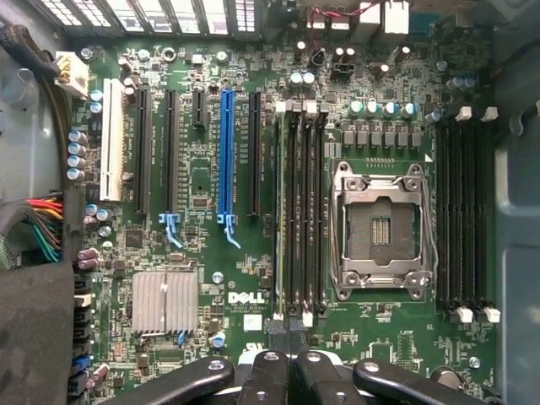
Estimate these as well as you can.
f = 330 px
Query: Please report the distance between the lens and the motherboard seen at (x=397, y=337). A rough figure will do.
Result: 250 millimeters.
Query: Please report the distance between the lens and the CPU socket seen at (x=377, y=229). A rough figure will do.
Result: 250 millimeters.
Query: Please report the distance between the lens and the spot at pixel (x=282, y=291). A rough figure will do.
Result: 242 millimeters.
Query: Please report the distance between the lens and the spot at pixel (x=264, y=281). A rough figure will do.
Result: 246 millimeters.
